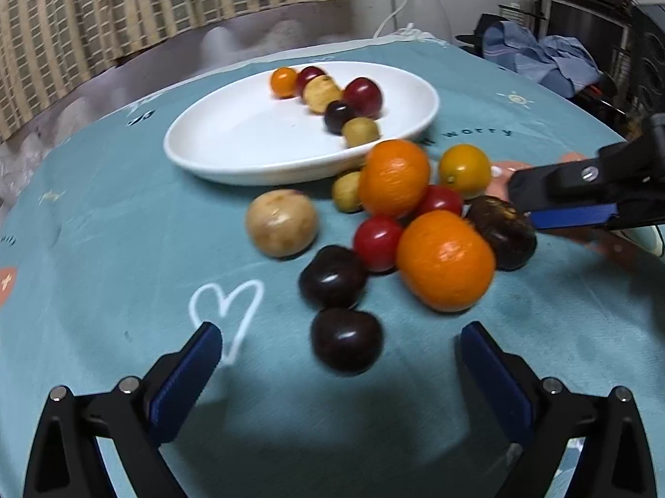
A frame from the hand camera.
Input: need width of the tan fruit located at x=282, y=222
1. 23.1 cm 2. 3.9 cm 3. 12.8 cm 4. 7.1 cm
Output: 2.
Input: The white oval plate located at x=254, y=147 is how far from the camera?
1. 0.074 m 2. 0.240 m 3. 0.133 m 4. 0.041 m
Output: 2.
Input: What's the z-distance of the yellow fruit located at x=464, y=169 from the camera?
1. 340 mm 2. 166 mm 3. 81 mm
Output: 2.
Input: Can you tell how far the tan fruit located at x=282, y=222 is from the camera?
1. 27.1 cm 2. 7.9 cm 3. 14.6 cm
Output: 3.
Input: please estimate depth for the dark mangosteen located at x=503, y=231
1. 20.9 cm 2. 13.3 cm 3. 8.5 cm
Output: 2.
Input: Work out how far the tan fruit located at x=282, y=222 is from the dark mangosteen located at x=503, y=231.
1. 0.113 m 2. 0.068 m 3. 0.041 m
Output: 1.
